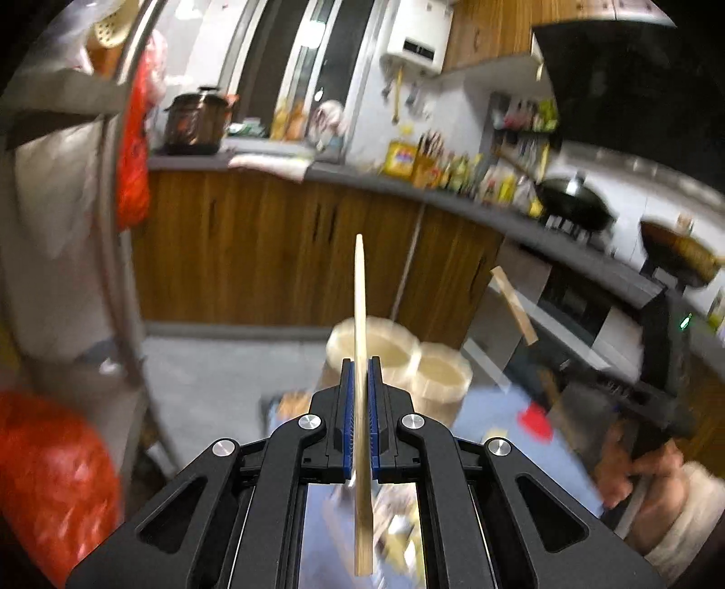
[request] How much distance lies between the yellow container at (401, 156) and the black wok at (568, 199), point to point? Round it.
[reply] 94 centimeters
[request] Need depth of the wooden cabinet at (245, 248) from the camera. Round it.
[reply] 99 centimeters
